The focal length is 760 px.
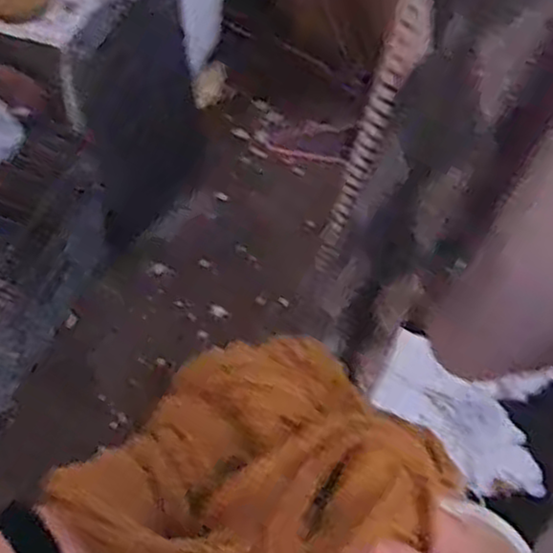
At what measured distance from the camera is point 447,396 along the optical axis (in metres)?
1.595

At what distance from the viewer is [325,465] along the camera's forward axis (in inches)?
16.13

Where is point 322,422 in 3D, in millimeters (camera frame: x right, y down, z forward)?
(24, 79, 415)

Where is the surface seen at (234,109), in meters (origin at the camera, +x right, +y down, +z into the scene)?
(-0.120, -0.461, 2.118)

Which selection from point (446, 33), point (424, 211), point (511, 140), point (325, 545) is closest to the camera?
point (325, 545)

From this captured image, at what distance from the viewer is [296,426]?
411mm

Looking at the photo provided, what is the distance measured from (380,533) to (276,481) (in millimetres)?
61

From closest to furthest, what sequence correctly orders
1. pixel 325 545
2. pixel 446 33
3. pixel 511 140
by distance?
pixel 325 545 → pixel 446 33 → pixel 511 140

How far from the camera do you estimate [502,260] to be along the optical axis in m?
0.731

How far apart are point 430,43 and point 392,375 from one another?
3.459ft

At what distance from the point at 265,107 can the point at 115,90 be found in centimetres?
68.6

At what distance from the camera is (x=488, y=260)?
0.741 m

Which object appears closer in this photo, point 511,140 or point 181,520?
point 181,520

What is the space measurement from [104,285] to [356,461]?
1.405 meters

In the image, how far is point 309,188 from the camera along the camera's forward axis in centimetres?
195.7

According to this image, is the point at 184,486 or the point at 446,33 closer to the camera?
the point at 184,486

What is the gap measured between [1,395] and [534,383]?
108.8 centimetres

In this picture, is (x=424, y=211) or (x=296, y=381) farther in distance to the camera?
(x=424, y=211)

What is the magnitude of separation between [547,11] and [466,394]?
105.8cm

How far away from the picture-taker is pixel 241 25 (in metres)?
2.334

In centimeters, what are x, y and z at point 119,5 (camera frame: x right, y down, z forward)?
(-30.7, -52.4, 146.4)

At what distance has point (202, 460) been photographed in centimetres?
42.0

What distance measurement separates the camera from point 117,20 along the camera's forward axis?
148.5 centimetres
